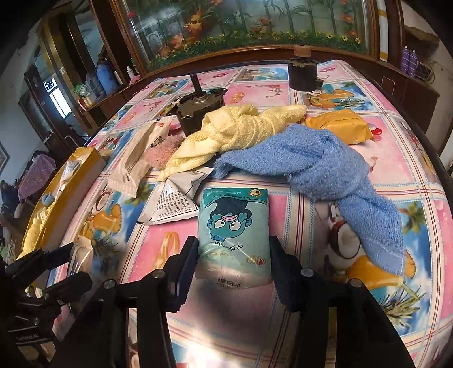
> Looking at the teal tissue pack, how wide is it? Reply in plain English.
Looks like 4.6 centimeters.
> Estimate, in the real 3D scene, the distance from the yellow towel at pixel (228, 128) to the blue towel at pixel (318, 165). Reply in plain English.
8.2 centimeters
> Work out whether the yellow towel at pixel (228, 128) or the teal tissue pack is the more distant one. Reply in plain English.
the yellow towel
